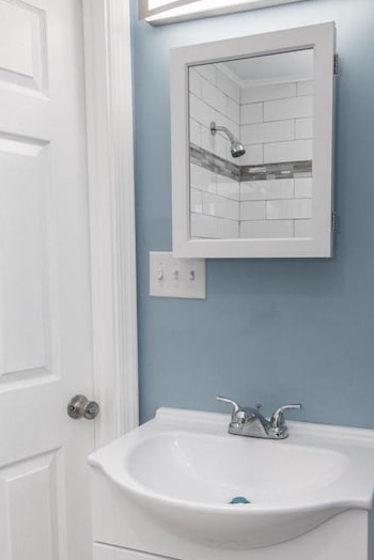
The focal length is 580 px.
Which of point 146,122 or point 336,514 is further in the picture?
point 146,122

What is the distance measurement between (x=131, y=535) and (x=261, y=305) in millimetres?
624

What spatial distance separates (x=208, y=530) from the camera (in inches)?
42.4

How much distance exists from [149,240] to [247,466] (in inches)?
26.2

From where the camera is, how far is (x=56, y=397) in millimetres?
1547

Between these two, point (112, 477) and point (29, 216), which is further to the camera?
point (29, 216)

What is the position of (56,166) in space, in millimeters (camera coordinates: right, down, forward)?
(-328, -287, 1530)

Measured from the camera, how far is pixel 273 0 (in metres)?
1.42

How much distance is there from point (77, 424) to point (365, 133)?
1.06 metres

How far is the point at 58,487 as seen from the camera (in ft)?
5.10

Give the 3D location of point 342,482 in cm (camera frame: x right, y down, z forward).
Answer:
(31, 40, 112)

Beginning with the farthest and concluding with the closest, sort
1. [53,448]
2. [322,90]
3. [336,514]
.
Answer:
[53,448], [322,90], [336,514]

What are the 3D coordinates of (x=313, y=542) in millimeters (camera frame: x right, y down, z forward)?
(242, 501, 1081)

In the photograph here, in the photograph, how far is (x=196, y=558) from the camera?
1.19m

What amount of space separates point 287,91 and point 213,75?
0.67 feet

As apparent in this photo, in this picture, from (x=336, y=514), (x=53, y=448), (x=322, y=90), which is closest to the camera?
(x=336, y=514)

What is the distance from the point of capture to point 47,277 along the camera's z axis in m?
1.52

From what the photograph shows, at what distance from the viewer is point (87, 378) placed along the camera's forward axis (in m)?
1.64

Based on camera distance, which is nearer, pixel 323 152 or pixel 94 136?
pixel 323 152

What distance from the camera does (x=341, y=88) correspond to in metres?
1.37

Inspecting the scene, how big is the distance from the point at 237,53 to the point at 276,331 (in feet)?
2.22

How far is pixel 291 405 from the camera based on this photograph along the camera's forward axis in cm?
139

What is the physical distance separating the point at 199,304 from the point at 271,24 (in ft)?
2.39
